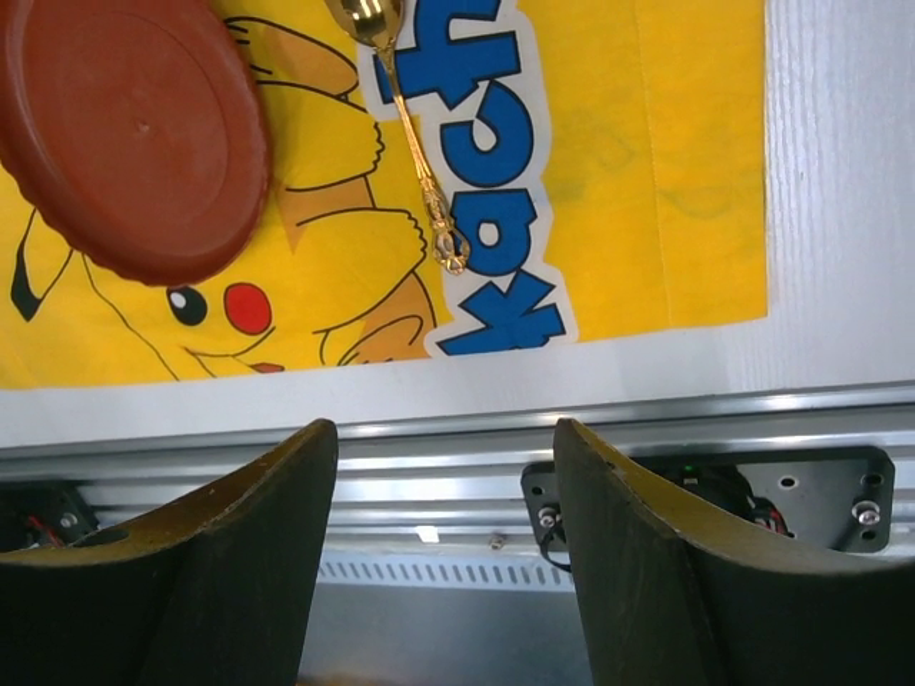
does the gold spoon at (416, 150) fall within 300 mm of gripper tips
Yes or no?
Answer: Yes.
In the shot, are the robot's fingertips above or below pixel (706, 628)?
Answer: Above.
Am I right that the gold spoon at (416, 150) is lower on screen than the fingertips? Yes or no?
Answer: No.
